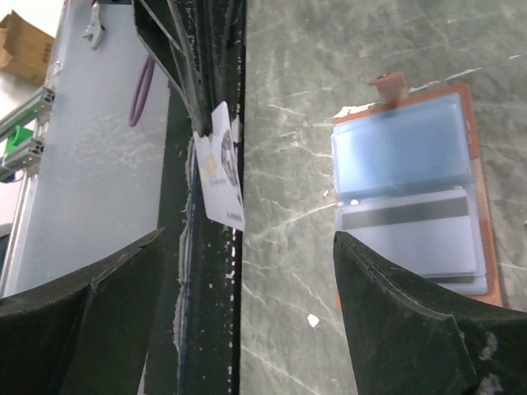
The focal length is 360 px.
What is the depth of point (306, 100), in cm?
34.2
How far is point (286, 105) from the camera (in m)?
0.356
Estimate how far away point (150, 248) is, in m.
0.128
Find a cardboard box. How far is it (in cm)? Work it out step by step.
Pixel: (19, 53)
Edge pixels: (11, 73), (32, 25)
Span in the image = sqrt((32 - 11)^2 + (73 - 25)^2) = 52 px
True span: about 34.7 cm
Distance = focal length * true span / span in the image = 360 * 34.7 / 52 = 240.2 cm
